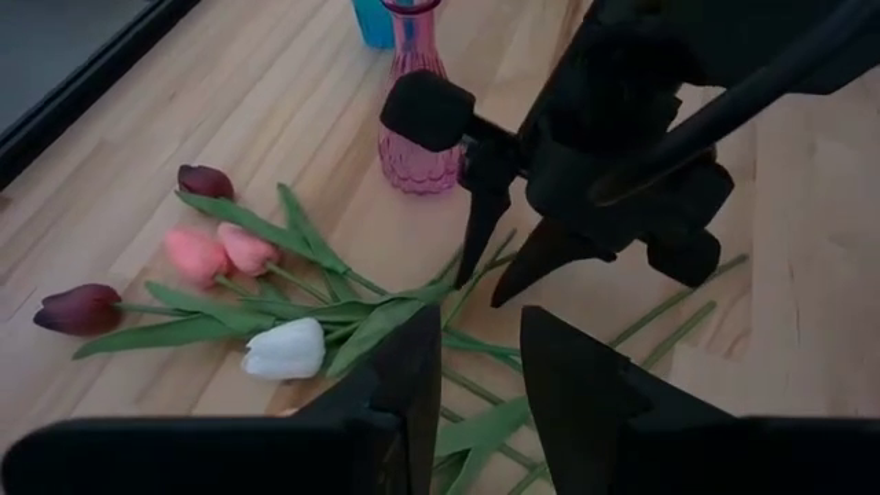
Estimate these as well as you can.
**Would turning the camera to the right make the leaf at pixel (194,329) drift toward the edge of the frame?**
yes

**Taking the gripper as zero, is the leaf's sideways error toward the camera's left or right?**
left

